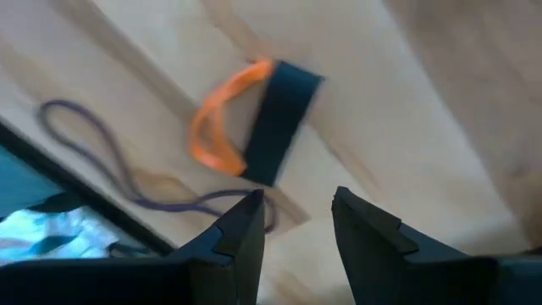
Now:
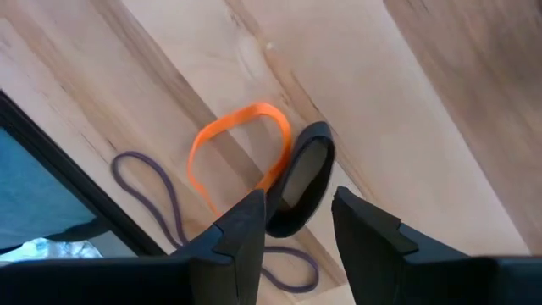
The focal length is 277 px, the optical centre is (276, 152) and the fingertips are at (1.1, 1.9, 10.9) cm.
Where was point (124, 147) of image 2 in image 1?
[48, 95]
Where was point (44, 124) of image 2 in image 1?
out of view
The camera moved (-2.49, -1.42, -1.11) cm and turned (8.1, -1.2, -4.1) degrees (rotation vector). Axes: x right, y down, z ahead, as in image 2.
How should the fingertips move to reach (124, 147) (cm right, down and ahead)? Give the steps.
Same point in image 1: (48, 95)
Lens distortion: small
Without the rotation = (48, 95) rotated by (-8.1, 1.2, 4.1) degrees = (66, 120)
Parallax in x = 66 - 124 = -58 px
Pixels from centre = 66 - 276 = -210 px
Depth = (focal length × move right - pixels from centre × move ahead) / parallax = (277 × (-2.49) - (-210) × (-1.11)) / (-58) = (-689.73 - 233.1) / (-58) = -922.83 / (-58) = 15.9 cm
Right of the camera = (x - centre x) × depth / focal length = (124 - 276) × 15.9 / 277 = -8.7 cm
Down from the camera = (y - centre y) × depth / focal length = (147 - 152) × 15.9 / 277 = -0.3 cm
Offset = (right, down, depth) - fingertips = (-8.7, -0.3, 15.9) - (1.1, 1.9, 10.9) = (-9.8, -2.2, 5.0) cm
Between the fingers? no
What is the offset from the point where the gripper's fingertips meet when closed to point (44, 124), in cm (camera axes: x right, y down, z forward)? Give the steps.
Same point in image 1: out of view, so can't triangulate
Estimated depth ≈ 15.7 cm
Right of the camera ≈ -13.3 cm
Down from the camera ≈ -1.6 cm
Offset = (right, down, depth) - fingertips = (-13.3, -1.6, 15.7) - (1.1, 1.9, 10.9) = (-14.4, -3.5, 4.8) cm
Between the fingers? no
